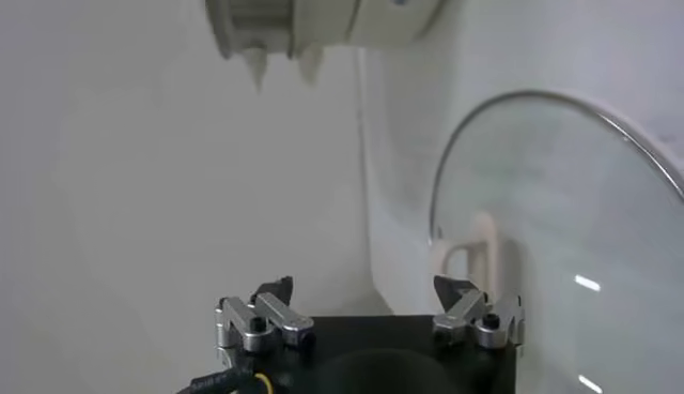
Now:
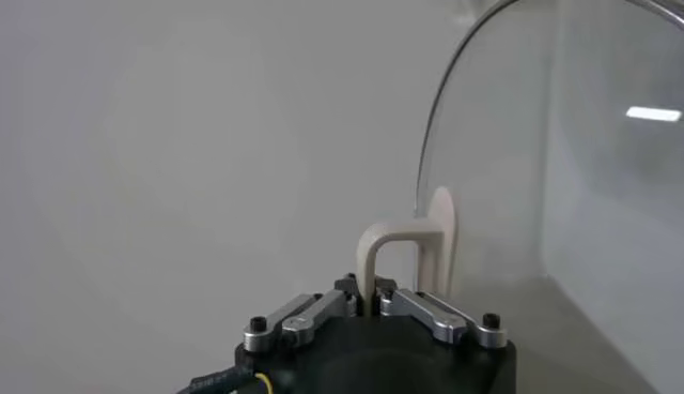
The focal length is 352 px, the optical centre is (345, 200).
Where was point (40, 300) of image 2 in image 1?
out of view
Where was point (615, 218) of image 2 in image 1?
[401, 238]
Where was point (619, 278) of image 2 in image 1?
[408, 285]
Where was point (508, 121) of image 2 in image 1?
[335, 162]
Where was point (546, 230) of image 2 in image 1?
[373, 252]
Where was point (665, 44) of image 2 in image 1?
[406, 111]
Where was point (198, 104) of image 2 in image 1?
[18, 147]
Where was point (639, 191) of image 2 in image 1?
[409, 216]
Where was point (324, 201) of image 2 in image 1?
[171, 242]
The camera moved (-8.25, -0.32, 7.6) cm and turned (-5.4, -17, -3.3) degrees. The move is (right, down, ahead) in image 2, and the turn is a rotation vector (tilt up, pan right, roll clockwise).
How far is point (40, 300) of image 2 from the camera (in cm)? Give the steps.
In image 1: out of view, so can't triangulate
Depth by eye ≈ 80.8 cm
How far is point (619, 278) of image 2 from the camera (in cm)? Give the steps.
In image 1: (408, 285)
Lens distortion: small
With the camera's turn undone = (408, 285) rotated by (5.4, 17, 3.3) degrees = (518, 264)
Disparity in x = 518 - 619 = -101 px
Pixels from centre = 518 - 345 = 173 px
Depth = (focal length * move right - pixels from centre * move ahead) / disparity = (352 * (-8.25) - 173 * 7.6) / (-101) = (-2904 - 1314.8) / (-101) = -4218.8 / (-101) = 41.8 cm
